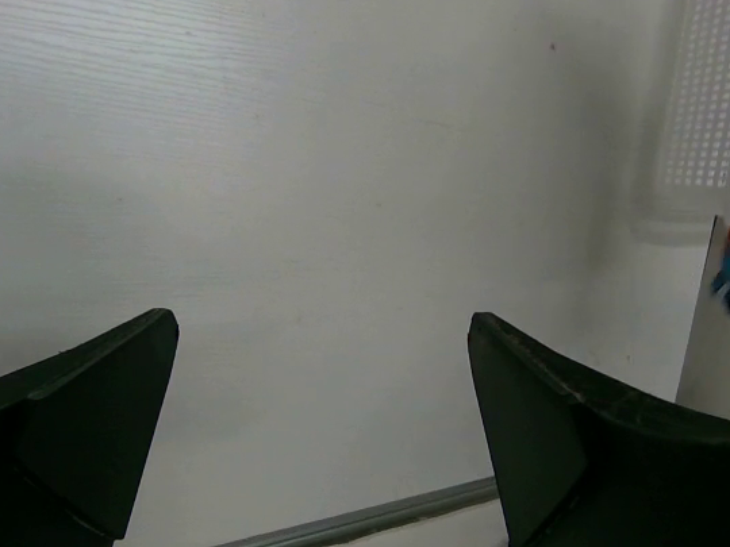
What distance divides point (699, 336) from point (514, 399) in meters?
0.89

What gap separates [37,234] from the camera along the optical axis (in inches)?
13.18

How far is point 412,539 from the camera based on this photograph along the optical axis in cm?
57.7

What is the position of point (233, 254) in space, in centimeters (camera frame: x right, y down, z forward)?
(-10.3, -1.5, 40.9)

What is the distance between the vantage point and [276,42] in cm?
39.1

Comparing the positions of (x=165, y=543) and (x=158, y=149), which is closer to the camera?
(x=158, y=149)

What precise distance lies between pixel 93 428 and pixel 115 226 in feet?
0.96

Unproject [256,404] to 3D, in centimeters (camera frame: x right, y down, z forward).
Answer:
(-9.3, 11.1, 44.8)

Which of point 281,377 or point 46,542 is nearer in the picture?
point 46,542

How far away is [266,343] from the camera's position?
0.44 metres

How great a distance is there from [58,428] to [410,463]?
1.682ft

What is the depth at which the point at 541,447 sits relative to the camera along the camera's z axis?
0.10 m

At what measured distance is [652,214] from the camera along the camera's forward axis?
2.276 feet

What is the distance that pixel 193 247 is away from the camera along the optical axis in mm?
392

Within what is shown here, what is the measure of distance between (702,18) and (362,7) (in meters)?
0.44

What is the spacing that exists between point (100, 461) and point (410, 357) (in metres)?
0.44

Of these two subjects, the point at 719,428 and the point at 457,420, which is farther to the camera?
the point at 457,420

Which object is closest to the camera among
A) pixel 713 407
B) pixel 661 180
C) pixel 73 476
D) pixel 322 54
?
pixel 73 476

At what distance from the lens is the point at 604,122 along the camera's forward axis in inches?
23.92

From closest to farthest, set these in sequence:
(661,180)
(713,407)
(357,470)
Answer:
(357,470) < (661,180) < (713,407)

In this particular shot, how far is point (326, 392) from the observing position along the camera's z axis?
0.48 meters

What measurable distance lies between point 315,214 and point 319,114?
0.08 m

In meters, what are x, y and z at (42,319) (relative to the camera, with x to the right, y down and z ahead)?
(-0.219, 0.031, 0.348)
